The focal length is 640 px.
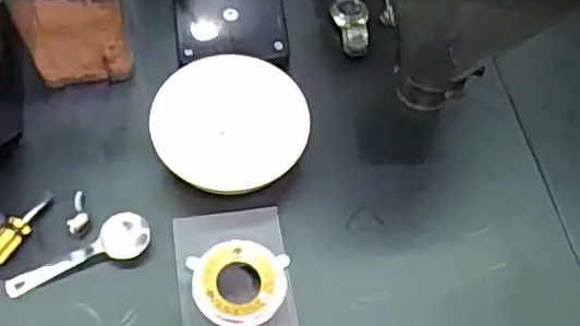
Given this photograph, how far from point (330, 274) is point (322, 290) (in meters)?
0.018

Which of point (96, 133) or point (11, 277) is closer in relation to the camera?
point (11, 277)

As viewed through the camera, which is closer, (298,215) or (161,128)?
(161,128)

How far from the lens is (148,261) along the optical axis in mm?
581

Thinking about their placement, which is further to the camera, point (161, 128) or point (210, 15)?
point (210, 15)

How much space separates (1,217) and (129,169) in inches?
5.00

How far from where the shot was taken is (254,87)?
602 mm

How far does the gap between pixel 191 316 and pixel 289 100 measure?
21.4 centimetres

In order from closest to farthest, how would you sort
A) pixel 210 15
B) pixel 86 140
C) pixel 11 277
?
pixel 11 277, pixel 86 140, pixel 210 15

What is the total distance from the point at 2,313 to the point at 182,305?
0.160 meters

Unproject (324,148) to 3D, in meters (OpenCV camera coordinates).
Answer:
(0.035, -0.015, 0.678)

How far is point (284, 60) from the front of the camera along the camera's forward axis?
2.265ft

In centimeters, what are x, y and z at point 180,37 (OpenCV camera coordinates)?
(-11.6, -13.3, 67.8)

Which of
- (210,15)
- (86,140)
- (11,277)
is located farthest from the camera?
(210,15)

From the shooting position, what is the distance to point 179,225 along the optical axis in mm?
590

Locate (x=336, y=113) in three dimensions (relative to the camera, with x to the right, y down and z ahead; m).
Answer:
(0.048, -0.052, 0.690)

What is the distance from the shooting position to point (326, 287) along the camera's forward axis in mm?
614

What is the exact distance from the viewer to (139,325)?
54.5cm

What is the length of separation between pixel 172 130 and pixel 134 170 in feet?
0.219

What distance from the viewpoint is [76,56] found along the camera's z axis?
26.31 inches

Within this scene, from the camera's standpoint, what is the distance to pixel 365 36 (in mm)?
683

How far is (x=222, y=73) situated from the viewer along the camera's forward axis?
603 millimetres

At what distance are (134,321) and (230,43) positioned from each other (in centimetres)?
30.3
